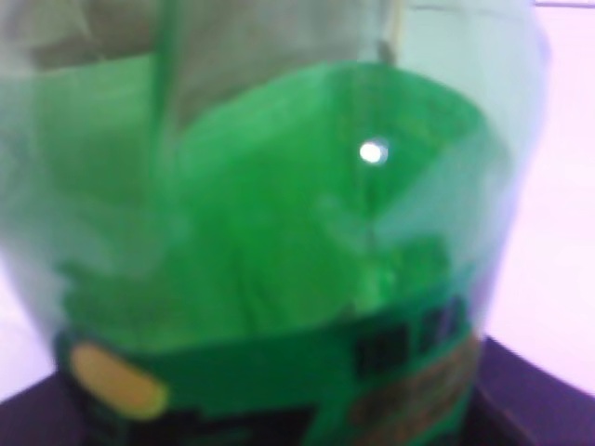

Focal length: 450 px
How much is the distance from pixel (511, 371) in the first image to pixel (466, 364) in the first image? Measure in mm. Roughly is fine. 7
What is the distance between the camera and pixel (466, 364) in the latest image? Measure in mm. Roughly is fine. 75
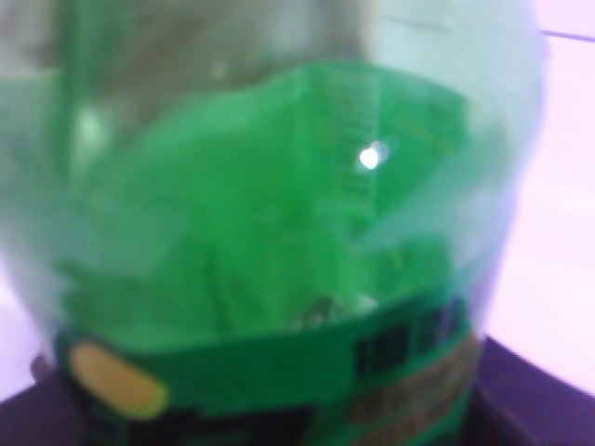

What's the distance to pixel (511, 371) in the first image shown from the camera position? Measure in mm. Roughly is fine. 72
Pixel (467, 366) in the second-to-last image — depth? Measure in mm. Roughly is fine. 74
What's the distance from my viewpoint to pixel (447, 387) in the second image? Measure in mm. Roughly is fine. 70
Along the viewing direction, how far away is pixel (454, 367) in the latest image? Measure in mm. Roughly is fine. 73
